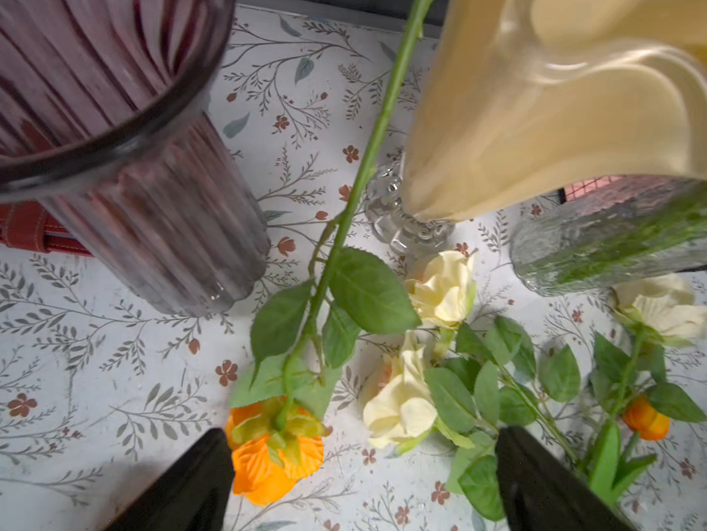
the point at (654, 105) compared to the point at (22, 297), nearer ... The point at (654, 105)
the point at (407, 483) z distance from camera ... 26.3 cm
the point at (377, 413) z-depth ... 23.0 cm
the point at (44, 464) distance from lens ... 21.7 cm
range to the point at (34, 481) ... 21.4 cm
